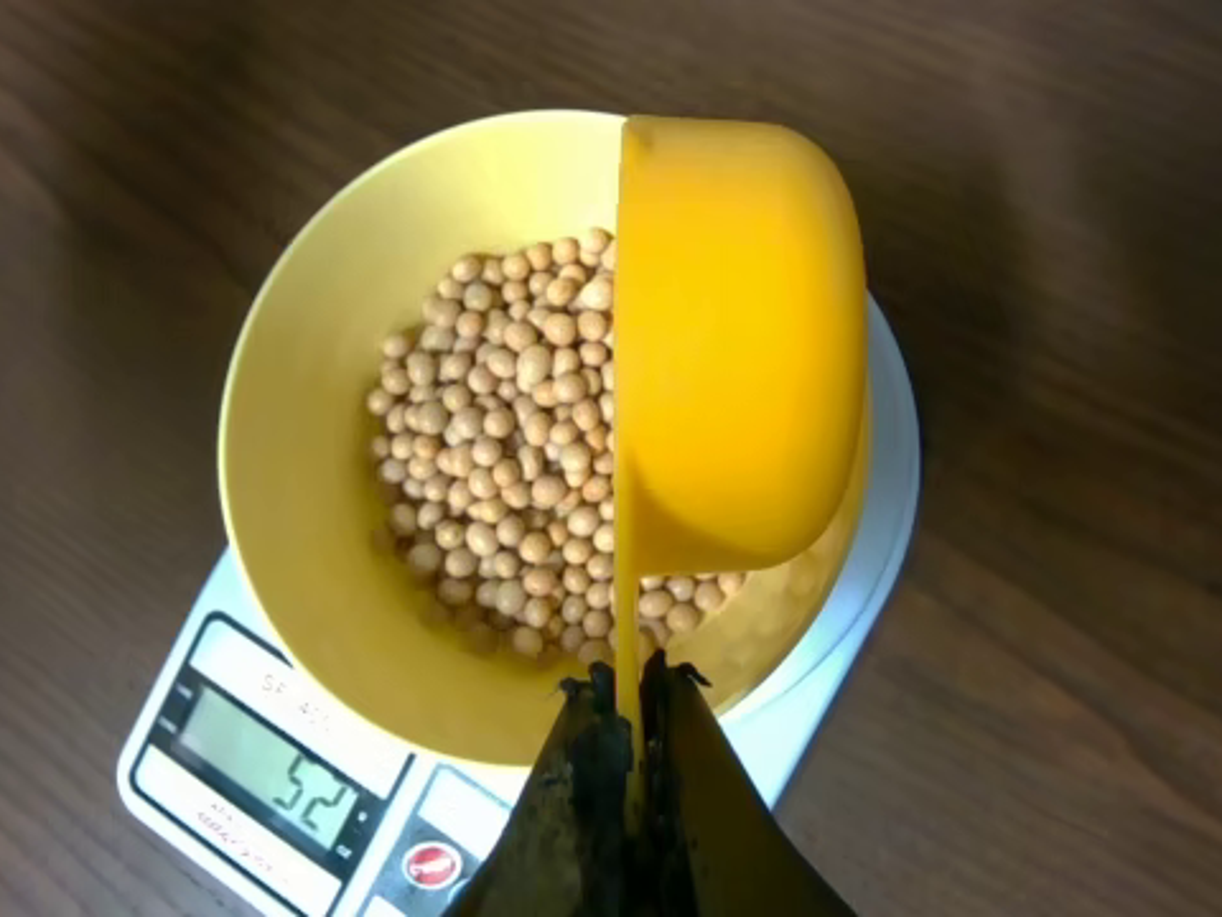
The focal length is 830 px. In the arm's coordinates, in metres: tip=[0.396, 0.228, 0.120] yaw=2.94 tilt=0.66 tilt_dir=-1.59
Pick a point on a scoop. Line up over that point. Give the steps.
Scoop: pixel (739, 322)
Going straight down, the gripper lands at: (678, 690)
Gap right in the picture ≈ 0.017 m
Gap up in the picture ≈ 0.048 m
Picture right, in the arm's axes = (cos(yaw), sin(yaw)) = (cos(2.94), sin(2.94)) = (-0.980, 0.200)
Picture up, in the arm's axes = (-sin(yaw), cos(yaw)) = (-0.200, -0.980)
Move = gap right * picture right + gap up * picture up = 0.017 * (-0.980, 0.200) + 0.048 * (-0.200, -0.980) = (-0.026, -0.044) m
Target = tip + move = (0.396, 0.228) + (-0.026, -0.044) = (0.370, 0.184) m
Length of the move = sqrt((-0.026)^2 + (-0.044)^2) = 0.051 m
Lined up to begin with (within 0.02 m)? 0.051 >= 0.02, so no
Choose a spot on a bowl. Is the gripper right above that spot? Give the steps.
Bowl: pixel (502, 182)
Going straight down, the gripper lands at: (678, 690)
Gap right in the picture ≈ -0.029 m
Gap up in the picture ≈ 0.104 m
Picture right, in the arm's axes = (cos(yaw), sin(yaw)) = (cos(2.94), sin(2.94)) = (-0.980, 0.200)
Picture up, in the arm's axes = (-sin(yaw), cos(yaw)) = (-0.200, -0.980)
Move = gap right * picture right + gap up * picture up = -0.029 * (-0.980, 0.200) + 0.104 * (-0.200, -0.980) = (0.008, -0.108) m
Target = tip + move = (0.396, 0.228) + (0.008, -0.108) = (0.404, 0.120) m
Length of the move = sqrt(0.008^2 + (-0.108)^2) = 0.108 m
Lined up (within 0.02 m)? 0.108 >= 0.02, so no
